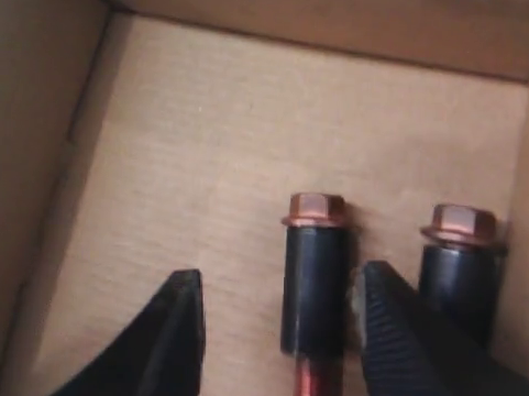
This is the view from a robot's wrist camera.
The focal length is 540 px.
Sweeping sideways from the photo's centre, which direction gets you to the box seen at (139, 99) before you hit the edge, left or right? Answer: left
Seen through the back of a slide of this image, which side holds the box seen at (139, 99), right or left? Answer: right
